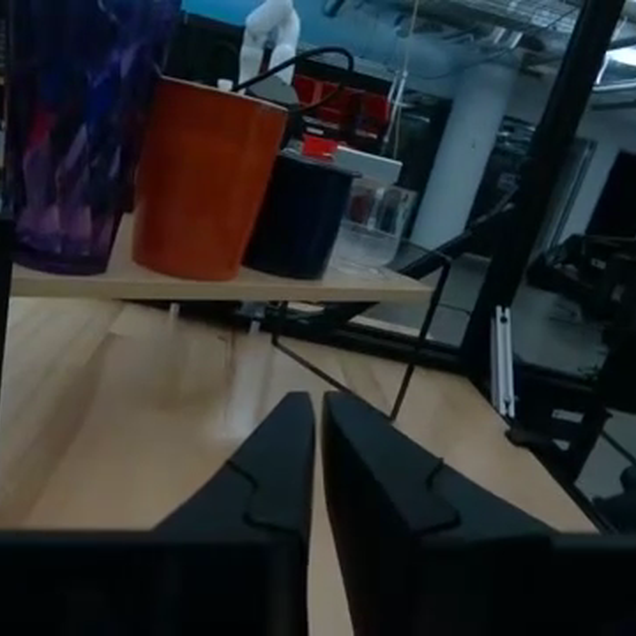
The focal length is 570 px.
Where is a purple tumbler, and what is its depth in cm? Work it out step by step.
Pixel: (87, 46)
Edge pixels: (7, 134), (141, 138)
Size in the image = sqrt((141 - 7)^2 + (138 - 134)^2) = 134 px
Actual size ≈ 6.9 cm
Distance = focal length * actual size / size in the image = 570 * 6.9 / 134 = 29.4 cm
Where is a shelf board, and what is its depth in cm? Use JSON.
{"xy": [128, 283], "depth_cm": 34.4}
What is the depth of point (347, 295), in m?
0.47
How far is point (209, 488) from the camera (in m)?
0.07
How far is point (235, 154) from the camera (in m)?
0.35
